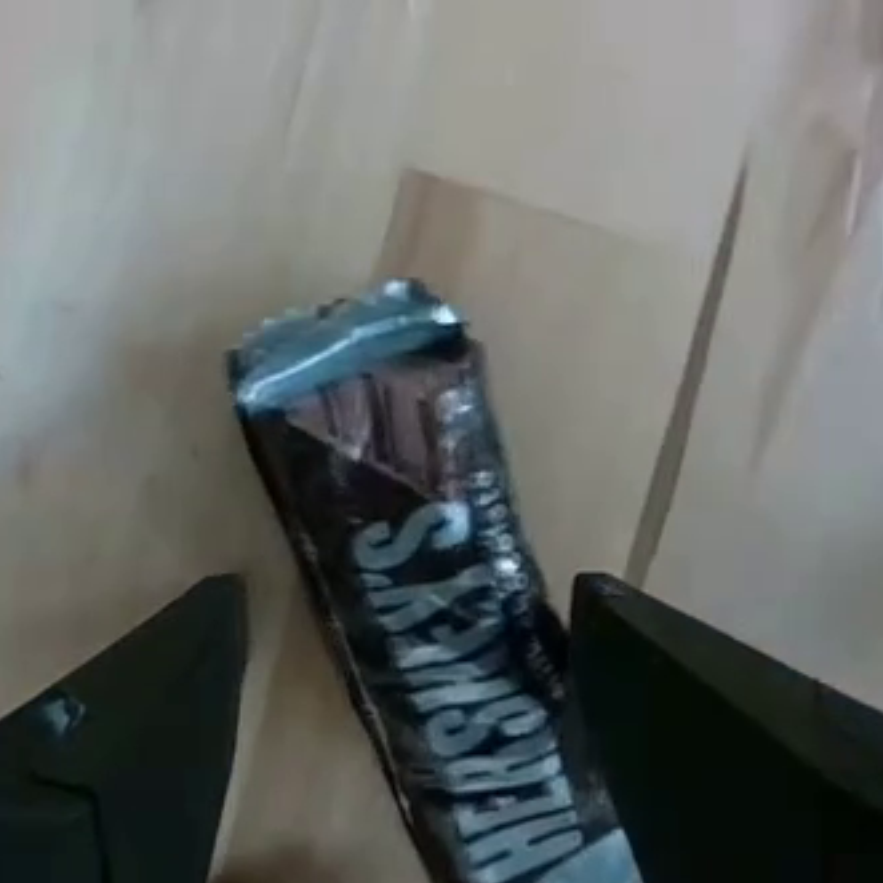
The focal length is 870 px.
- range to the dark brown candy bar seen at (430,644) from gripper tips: 0.9 centimetres
